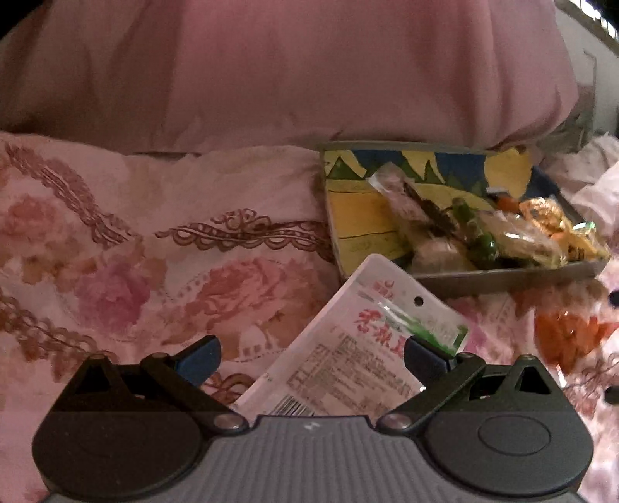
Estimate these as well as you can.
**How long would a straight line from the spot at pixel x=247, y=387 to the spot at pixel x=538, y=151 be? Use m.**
0.737

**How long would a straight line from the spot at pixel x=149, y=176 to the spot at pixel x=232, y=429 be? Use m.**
0.401

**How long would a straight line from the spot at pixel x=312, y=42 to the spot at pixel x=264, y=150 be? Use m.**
0.277

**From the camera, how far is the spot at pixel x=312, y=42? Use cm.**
42.8

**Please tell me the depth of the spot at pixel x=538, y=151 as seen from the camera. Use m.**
0.476

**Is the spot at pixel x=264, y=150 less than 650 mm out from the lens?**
Yes

